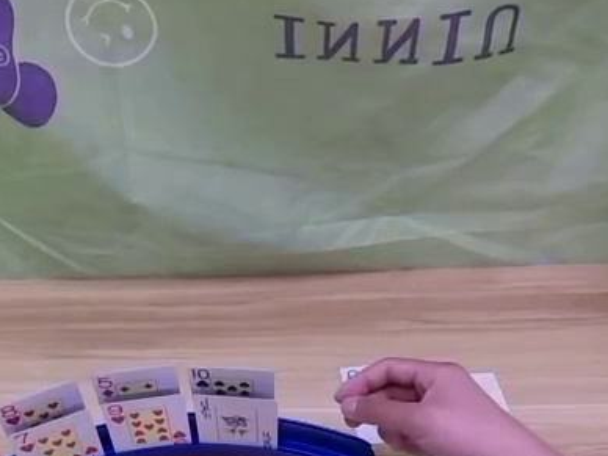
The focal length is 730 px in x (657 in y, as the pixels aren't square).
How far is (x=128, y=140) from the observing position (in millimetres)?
632

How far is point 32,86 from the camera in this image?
0.580 m

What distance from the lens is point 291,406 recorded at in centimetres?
60.3

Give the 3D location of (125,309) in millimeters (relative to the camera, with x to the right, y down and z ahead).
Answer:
(-182, 92, 721)

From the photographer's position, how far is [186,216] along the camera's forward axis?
0.680m

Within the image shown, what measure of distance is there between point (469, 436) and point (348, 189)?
0.302 meters

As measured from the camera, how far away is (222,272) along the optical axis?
76.7 centimetres

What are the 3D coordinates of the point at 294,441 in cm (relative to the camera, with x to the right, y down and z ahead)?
(-0.8, 18.7, 56.9)

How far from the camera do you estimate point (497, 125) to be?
65.8cm

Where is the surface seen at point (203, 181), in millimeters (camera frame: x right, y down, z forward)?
(-92, -47, 667)

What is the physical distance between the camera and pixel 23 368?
649 mm

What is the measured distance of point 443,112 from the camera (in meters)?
0.638

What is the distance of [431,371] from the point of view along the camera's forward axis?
51.0 cm
